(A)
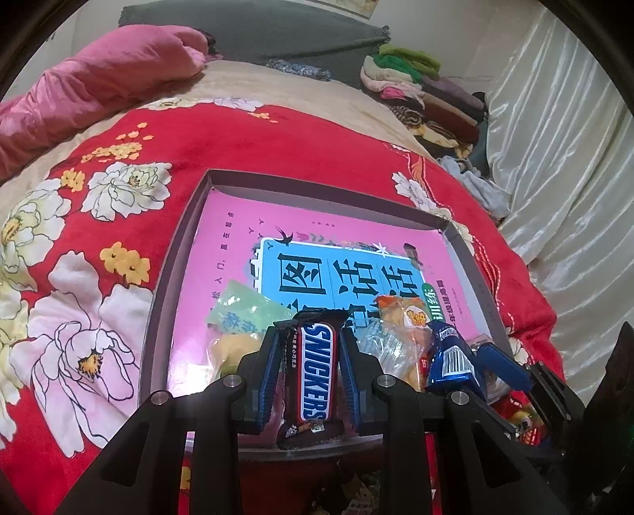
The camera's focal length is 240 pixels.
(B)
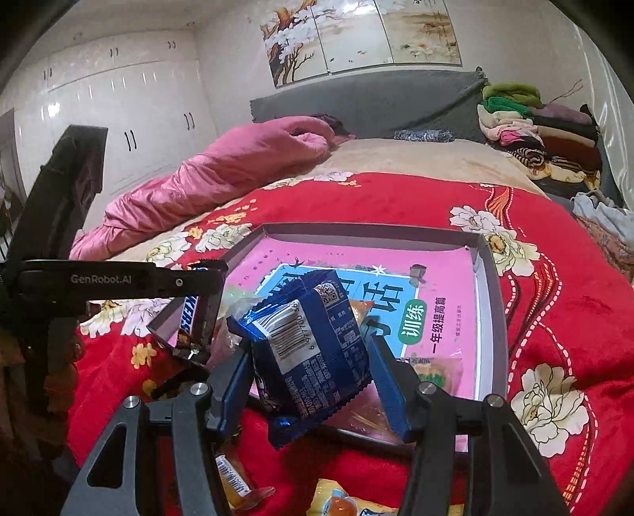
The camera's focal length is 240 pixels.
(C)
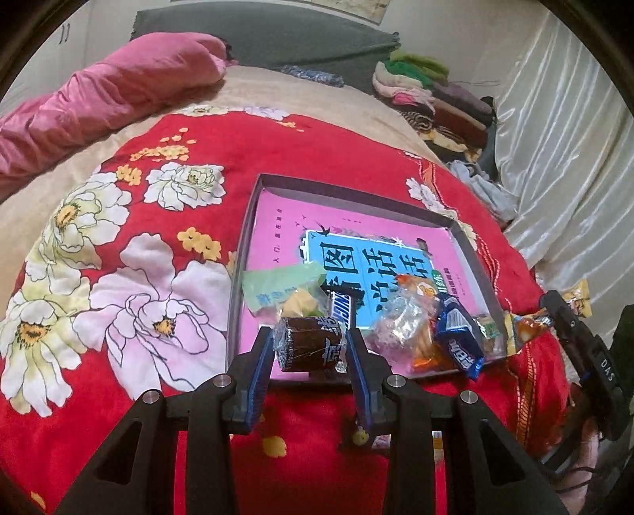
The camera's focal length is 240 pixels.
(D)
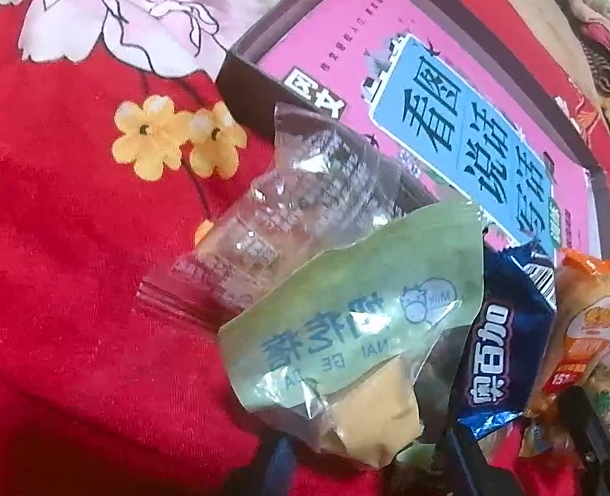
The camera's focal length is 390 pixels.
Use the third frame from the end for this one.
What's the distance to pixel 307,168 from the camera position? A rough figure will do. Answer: 88 cm.
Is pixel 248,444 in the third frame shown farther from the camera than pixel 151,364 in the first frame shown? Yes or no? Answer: Yes.
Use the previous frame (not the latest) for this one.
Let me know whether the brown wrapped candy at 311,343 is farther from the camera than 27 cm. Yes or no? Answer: No.
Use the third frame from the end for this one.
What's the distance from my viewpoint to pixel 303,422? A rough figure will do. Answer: 10 cm.
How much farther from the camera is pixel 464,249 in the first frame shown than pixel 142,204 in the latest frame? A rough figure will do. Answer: 15 cm.
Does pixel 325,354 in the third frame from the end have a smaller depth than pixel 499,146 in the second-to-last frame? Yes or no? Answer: Yes.
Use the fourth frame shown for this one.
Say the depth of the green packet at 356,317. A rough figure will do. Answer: 9 cm.
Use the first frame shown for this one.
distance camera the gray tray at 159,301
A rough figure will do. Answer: 12 cm.
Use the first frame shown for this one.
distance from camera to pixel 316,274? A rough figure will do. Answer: 20 cm.
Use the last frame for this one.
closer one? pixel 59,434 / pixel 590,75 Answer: Pixel 59,434.
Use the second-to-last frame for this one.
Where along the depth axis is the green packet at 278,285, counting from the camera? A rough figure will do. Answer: 21 cm.
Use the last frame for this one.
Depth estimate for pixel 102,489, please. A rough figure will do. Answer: 8 cm.
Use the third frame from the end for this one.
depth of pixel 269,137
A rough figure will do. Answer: 72 cm.
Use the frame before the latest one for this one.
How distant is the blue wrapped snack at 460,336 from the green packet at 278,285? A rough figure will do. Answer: 16 cm.
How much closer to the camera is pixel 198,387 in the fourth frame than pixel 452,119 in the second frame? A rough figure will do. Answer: 120 cm.
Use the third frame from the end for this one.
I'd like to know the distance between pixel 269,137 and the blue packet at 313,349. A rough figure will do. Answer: 81 cm.
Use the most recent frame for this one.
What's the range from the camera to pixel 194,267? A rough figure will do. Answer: 10 cm.
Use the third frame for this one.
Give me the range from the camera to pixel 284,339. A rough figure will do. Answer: 11 cm.
